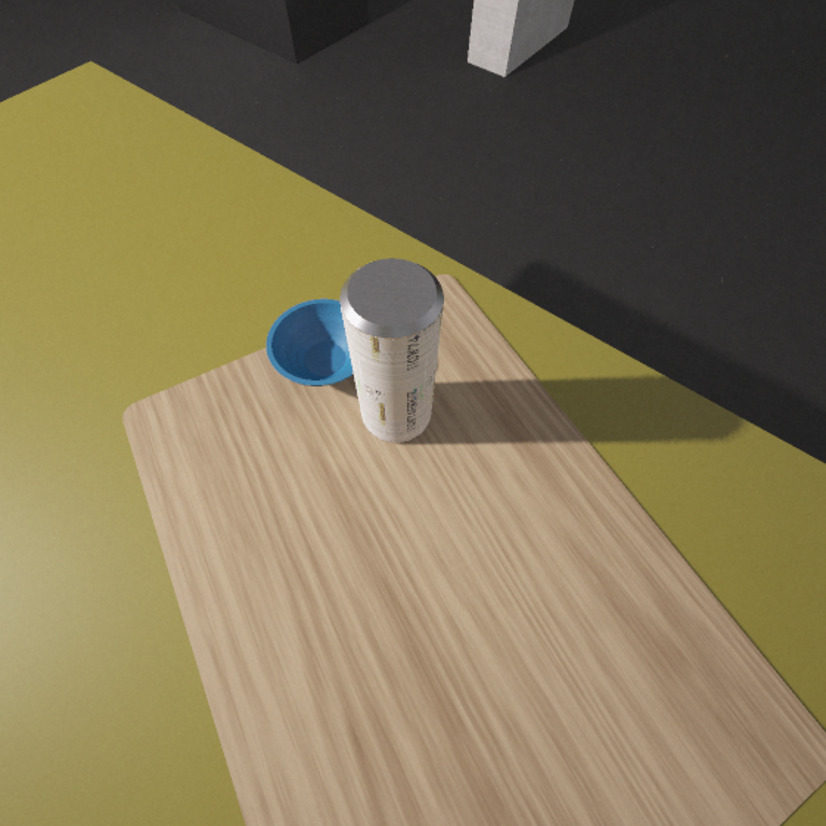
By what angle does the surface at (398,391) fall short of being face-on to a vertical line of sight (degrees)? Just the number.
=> 90
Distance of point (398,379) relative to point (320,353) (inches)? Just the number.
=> 5.3
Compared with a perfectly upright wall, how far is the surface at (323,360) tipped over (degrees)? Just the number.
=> 90
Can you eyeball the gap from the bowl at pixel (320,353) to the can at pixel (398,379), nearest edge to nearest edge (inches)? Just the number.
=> 0.3
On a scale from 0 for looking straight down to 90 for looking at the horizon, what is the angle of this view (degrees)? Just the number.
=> 27
